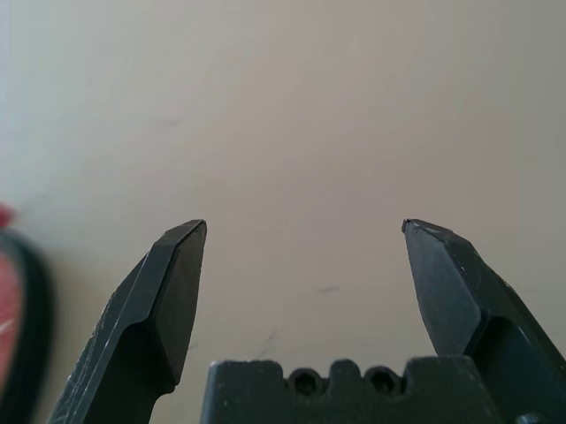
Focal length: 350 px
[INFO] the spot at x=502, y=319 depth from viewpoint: 0.075 m
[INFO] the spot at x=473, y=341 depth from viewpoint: 0.080 m
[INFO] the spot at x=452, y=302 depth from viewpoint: 0.090 m
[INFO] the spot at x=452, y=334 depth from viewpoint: 0.089 m
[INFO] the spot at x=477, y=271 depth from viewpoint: 0.087 m
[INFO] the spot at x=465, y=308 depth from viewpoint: 0.083 m
